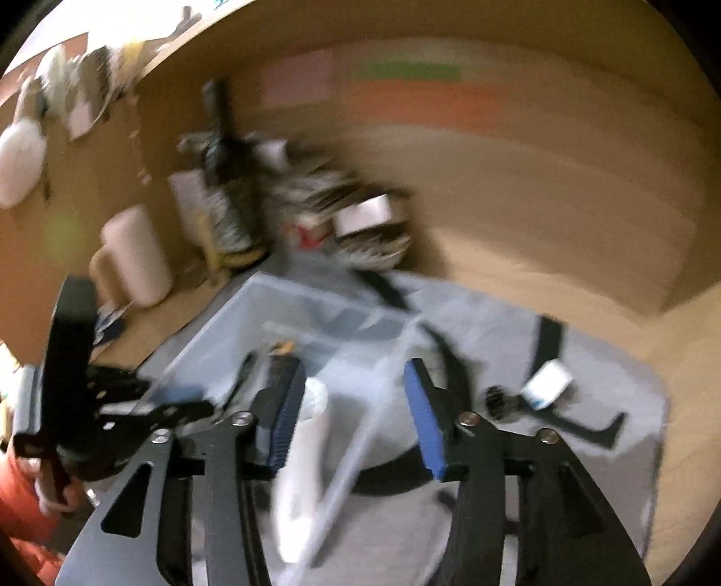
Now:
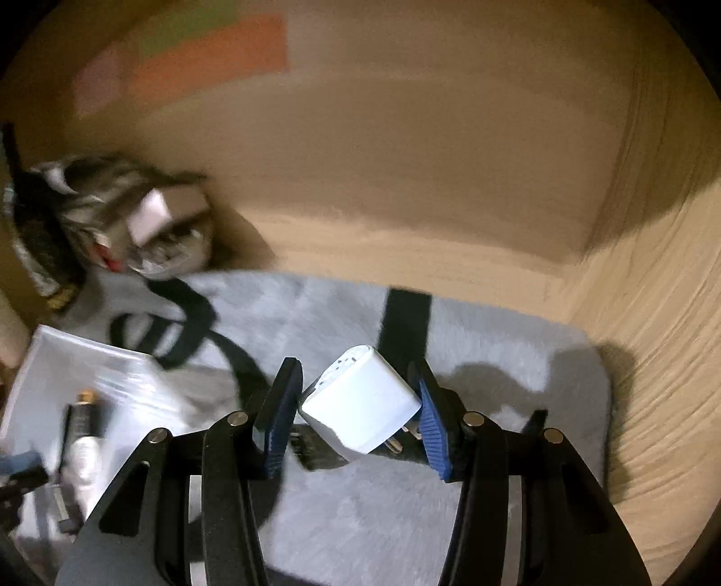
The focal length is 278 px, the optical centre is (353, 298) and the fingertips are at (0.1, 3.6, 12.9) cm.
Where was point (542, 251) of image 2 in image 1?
[634, 305]
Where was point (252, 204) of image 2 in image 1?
[444, 229]
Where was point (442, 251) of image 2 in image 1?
[572, 294]
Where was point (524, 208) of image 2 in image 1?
[629, 272]
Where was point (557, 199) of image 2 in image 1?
[650, 268]
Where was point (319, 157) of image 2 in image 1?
[507, 208]
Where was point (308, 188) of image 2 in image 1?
[493, 229]
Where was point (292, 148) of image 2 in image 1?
[488, 197]
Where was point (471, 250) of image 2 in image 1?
[591, 296]
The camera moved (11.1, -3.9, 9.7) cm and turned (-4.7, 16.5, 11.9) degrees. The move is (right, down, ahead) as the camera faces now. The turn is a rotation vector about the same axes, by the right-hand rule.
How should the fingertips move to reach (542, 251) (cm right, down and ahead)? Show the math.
Match in image 1: (634, 305)
Lens distortion: too large to triangulate
Estimated depth ≈ 25.2 cm
Right of the camera ≈ 20.9 cm
Down from the camera ≈ -5.2 cm
Offset = (right, down, depth) − fingertips = (20.9, -5.2, 25.2) − (0.1, 3.6, 12.9) = (20.8, -8.8, 12.3) cm
Would closing now pinch that exact spot? no
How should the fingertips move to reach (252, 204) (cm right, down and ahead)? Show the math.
Match in image 1: (444, 229)
Lens distortion: too large to triangulate
Estimated depth ≈ 29.6 cm
Right of the camera ≈ -11.8 cm
Down from the camera ≈ -11.0 cm
Offset = (right, down, depth) − fingertips = (-11.8, -11.0, 29.6) − (0.1, 3.6, 12.9) = (-11.9, -14.6, 16.7) cm
Would closing now pinch that exact spot? no
